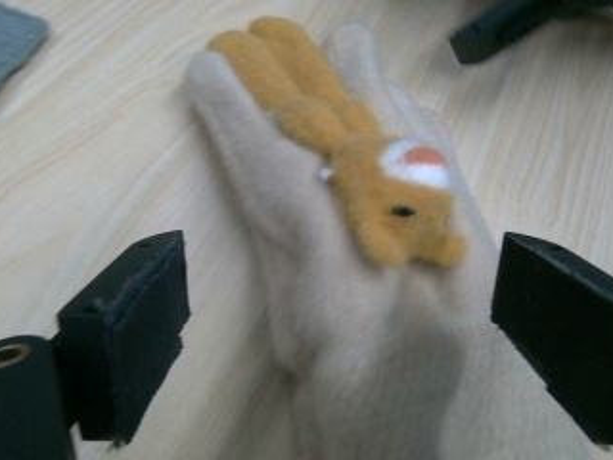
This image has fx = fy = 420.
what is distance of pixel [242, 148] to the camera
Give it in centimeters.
14.7 cm
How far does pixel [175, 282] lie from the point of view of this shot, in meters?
0.087 m
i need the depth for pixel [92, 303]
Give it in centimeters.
6.5 cm
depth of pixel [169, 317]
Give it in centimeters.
8.4 cm
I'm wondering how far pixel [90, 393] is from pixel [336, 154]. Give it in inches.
3.5 in
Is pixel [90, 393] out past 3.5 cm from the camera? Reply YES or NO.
YES
